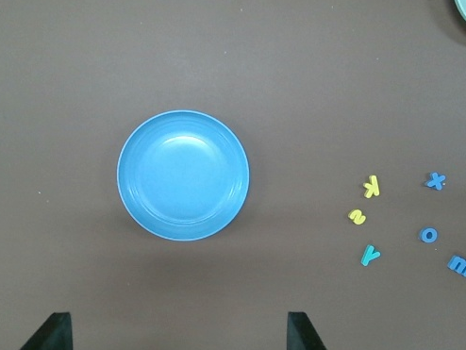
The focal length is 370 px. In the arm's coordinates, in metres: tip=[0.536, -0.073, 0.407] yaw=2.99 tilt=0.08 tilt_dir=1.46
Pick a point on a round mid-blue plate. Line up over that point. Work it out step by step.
Round mid-blue plate: pixel (183, 166)
Spot straight below the gripper: (196, 179)
Gap right in the picture ≈ -0.019 m
Gap up in the picture ≈ 0.020 m
Picture right, in the arm's axes = (cos(yaw), sin(yaw)) = (cos(2.99), sin(2.99)) = (-0.989, 0.151)
Picture up, in the arm's axes = (-sin(yaw), cos(yaw)) = (-0.151, -0.989)
Move = gap right × picture right + gap up × picture up = -0.019 × (-0.989, 0.151) + 0.020 × (-0.151, -0.989) = (0.016, -0.023) m
New position = tip + move = (0.536, -0.073) + (0.016, -0.023) = (0.552, -0.096) m
Distance to move = √(0.016² + (-0.023)²) = 0.028 m
Lined up to begin with (within 0.02 m)? 0.028 ≥ 0.02, so no
